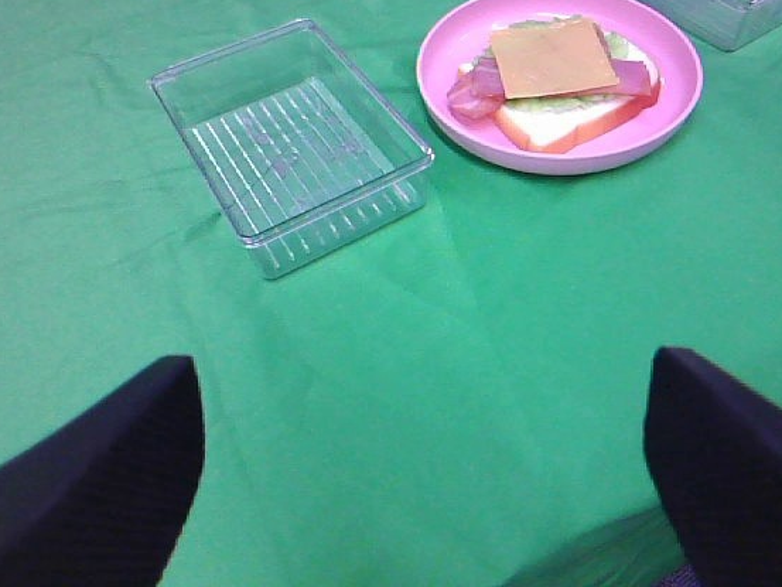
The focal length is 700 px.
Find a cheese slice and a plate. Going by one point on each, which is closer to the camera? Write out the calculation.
Cheese slice: at (560, 57), depth ≈ 52.4 cm
Plate: at (460, 34), depth ≈ 57.8 cm
Comparison: 52.4 < 57.8
Answer: cheese slice
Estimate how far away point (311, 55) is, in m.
0.563
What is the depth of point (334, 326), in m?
0.421
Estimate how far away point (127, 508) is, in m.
0.093
